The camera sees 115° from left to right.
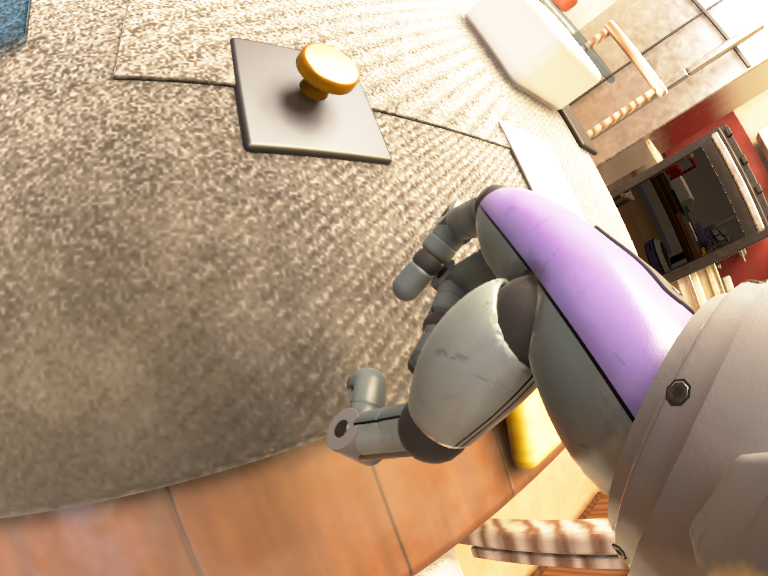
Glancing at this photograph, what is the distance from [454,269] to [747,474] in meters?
0.146

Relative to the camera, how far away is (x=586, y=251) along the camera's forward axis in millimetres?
73

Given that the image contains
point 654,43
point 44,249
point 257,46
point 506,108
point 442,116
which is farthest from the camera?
point 654,43

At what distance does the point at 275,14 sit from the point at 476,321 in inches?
16.23

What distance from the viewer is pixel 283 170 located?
0.265 meters

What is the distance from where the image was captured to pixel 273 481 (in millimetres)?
198

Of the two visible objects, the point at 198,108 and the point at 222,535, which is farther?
the point at 198,108

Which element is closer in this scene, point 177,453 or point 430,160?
point 177,453

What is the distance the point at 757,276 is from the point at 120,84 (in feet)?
10.316

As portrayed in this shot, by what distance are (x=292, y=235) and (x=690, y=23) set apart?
106.05 inches

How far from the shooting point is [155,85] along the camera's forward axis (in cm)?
22.2

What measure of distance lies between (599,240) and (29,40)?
38.3 centimetres

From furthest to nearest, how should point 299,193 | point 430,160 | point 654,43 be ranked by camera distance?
point 654,43 > point 430,160 > point 299,193

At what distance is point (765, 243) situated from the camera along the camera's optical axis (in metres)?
1.666

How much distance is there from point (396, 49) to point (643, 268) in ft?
1.601

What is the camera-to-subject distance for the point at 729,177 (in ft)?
4.787

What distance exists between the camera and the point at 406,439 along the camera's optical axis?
0.104 m

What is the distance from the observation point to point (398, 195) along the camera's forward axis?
12.95 inches

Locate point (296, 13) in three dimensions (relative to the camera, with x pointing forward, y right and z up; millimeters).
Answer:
(350, -99, 312)

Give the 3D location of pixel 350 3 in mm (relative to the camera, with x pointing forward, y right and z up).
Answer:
(433, -47, 398)

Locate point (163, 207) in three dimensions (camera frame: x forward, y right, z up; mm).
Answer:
(201, -133, 48)

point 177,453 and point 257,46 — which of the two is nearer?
point 177,453

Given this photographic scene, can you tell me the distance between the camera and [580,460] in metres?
0.060
